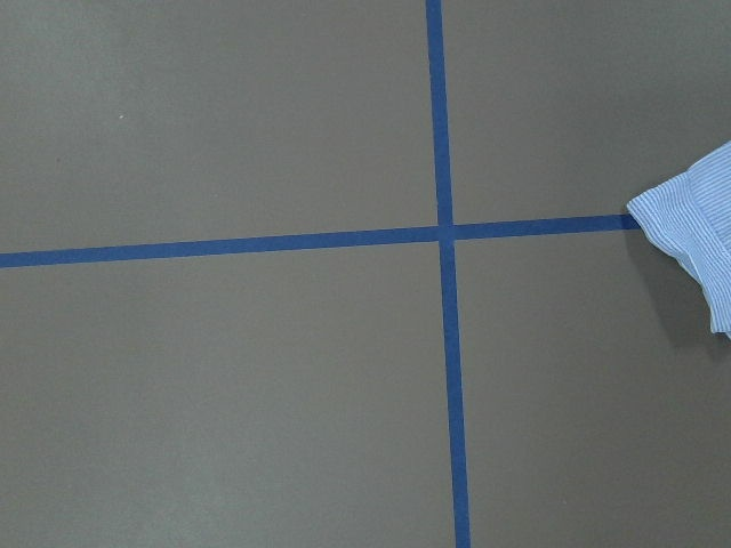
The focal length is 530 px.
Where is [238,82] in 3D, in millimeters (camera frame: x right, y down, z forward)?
(-86, -130, 356)

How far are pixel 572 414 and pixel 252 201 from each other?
0.253 metres

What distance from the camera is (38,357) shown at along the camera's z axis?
0.372 meters

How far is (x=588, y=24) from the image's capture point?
33.6 cm

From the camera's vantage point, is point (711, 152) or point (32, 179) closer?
point (711, 152)

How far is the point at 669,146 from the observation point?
334 mm

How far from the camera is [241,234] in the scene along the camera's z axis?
0.359m

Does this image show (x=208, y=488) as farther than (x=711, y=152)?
Yes

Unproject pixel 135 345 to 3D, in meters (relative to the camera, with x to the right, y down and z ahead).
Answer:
(-0.159, 0.047, 0.366)

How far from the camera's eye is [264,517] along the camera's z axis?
1.188 ft

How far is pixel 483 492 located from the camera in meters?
0.350

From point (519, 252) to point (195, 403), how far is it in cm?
23.9

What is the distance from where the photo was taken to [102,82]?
1.191ft

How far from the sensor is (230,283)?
0.360m

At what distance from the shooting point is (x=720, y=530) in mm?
338

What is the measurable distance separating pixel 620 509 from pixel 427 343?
0.539ft

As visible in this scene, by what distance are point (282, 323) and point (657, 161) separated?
26.3cm

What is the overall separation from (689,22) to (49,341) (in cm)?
47.3

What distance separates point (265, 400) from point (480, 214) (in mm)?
189

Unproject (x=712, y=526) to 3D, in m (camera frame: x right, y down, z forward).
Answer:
(0.222, 0.161, 0.338)
